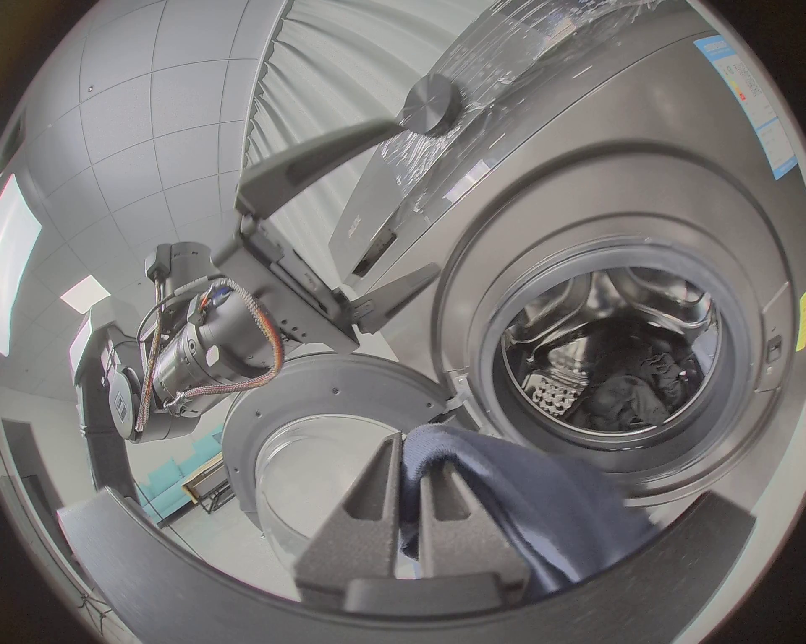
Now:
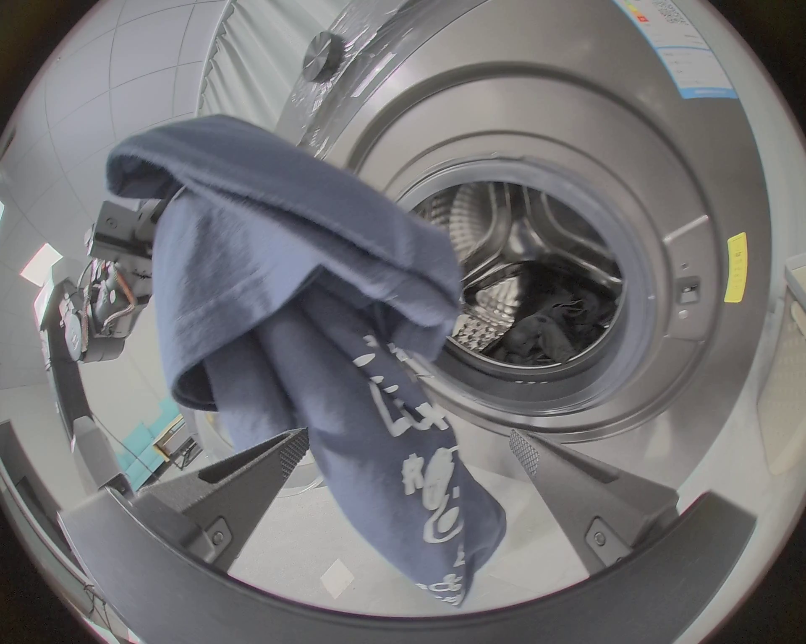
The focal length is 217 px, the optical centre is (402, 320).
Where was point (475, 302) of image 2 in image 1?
[547, 362]
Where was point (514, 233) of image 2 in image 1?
[594, 288]
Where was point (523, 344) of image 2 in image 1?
[611, 407]
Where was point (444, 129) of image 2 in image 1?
[589, 208]
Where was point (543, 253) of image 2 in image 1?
[619, 305]
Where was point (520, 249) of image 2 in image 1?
[597, 304]
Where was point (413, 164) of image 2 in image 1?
[548, 241]
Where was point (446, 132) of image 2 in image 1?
[590, 211]
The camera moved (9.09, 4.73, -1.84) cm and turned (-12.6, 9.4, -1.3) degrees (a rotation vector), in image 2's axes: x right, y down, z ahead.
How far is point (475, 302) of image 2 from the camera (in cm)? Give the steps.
Match in image 1: (547, 362)
Lens distortion: too large to triangulate
Depth by eye: about 59.4 cm
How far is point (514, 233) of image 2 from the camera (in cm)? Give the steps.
Match in image 1: (594, 288)
Lens distortion: too large to triangulate
Depth by eye: about 40.3 cm
